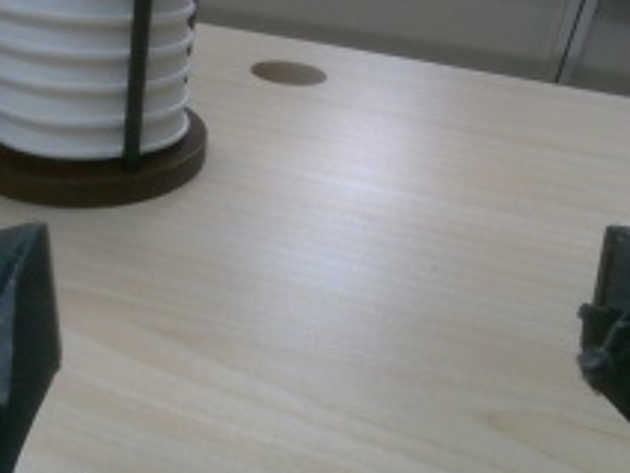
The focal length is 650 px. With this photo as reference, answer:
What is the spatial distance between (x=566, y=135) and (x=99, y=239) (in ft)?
0.853

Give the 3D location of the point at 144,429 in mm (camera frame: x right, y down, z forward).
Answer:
(-42, 47, 156)

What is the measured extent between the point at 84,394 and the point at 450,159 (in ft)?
0.693

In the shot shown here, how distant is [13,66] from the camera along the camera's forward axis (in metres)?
0.222

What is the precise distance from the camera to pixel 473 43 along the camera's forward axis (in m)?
1.558

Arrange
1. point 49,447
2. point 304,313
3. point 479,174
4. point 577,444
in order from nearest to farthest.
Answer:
point 49,447, point 577,444, point 304,313, point 479,174

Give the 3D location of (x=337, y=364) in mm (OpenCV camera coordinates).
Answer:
(6, 36, 184)

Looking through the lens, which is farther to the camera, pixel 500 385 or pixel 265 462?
pixel 500 385

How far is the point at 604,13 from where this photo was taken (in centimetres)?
148.3

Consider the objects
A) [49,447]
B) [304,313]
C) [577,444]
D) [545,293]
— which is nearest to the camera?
[49,447]

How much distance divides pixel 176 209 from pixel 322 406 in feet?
0.355

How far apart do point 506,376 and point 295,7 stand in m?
1.512

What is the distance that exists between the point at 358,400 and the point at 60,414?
7.6 cm

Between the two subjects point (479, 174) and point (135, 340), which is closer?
point (135, 340)

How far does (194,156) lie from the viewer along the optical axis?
268mm

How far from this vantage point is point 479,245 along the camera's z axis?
0.247 metres

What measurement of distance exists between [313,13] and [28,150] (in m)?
1.435

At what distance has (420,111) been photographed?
37.3 cm

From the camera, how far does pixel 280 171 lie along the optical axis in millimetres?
286

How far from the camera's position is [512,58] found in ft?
5.129

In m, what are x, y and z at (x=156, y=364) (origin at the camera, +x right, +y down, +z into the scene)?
(-0.044, 0.035, 0.176)

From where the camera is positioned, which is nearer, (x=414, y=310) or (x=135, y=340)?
(x=135, y=340)

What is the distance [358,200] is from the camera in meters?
0.269
